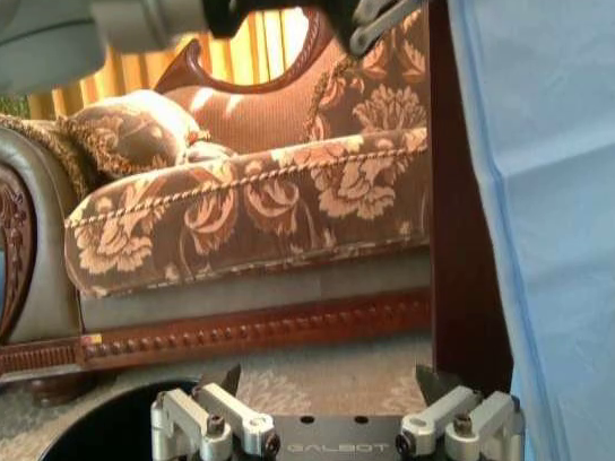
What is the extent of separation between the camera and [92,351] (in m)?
1.009

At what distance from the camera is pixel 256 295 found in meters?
1.006

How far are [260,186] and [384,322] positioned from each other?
436mm

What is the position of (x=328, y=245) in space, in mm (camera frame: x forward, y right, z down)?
(894, 50, 29)

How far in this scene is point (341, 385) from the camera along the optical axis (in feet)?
3.130

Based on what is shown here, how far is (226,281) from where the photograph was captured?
0.995 metres

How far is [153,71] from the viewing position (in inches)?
101.01

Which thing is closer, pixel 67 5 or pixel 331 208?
pixel 67 5

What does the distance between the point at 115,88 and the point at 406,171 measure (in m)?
2.402

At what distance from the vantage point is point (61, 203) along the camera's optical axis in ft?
3.183

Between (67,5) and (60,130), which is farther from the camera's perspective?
(60,130)

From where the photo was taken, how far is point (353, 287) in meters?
1.004

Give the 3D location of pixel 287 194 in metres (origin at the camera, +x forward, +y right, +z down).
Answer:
(0.898, -0.048, -0.064)

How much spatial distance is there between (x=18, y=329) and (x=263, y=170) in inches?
30.48

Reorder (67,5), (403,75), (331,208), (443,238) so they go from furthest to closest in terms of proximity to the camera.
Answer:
(403,75) → (331,208) → (443,238) → (67,5)

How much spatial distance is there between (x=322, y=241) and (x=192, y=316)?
1.350 feet

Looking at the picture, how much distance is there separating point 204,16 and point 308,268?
31.71 inches

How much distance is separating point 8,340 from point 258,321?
2.316 feet

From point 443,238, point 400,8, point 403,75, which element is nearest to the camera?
point 400,8

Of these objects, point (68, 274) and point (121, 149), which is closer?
point (68, 274)

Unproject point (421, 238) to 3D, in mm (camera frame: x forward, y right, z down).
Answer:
(897, 277, 16)

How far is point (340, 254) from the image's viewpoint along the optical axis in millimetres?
902

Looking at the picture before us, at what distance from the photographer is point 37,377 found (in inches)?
40.40
